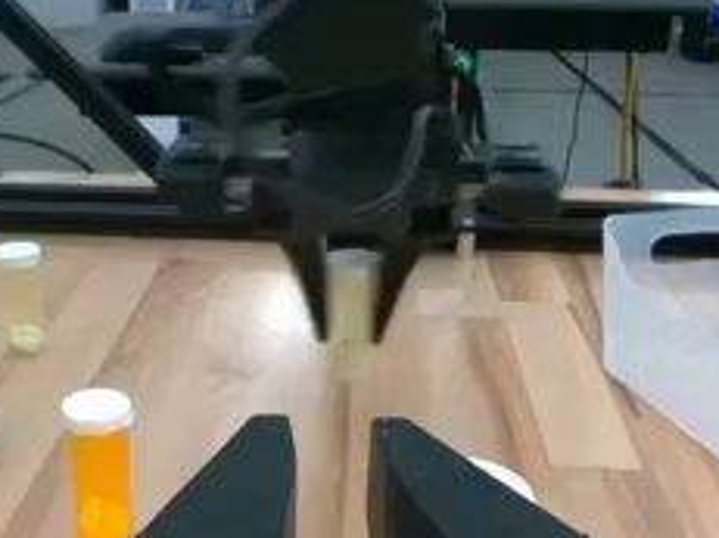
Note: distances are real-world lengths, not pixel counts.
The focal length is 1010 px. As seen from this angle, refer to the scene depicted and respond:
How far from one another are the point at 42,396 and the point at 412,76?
0.886 feet

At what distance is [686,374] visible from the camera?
0.499 metres

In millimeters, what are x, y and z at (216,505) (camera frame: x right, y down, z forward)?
(-12, 19, 81)

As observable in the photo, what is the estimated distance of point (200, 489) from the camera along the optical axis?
0.085 m

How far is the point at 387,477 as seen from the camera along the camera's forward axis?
0.093m

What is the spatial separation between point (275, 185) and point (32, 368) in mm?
187

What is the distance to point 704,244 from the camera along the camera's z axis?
60.3cm

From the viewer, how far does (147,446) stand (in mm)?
472

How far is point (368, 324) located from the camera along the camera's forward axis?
0.504 metres

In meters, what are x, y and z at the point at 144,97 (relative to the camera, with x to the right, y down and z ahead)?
(-0.231, -0.182, 1.066)

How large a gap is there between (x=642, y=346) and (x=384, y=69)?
0.793ft

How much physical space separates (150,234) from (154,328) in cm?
18.4

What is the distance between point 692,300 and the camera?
586 mm

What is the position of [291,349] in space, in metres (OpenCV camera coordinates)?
(-0.041, 0.047, 0.583)

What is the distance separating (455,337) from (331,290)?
0.144 meters

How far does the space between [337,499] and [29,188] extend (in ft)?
1.533

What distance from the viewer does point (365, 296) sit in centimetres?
49.4

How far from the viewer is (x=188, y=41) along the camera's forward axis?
3.694 ft
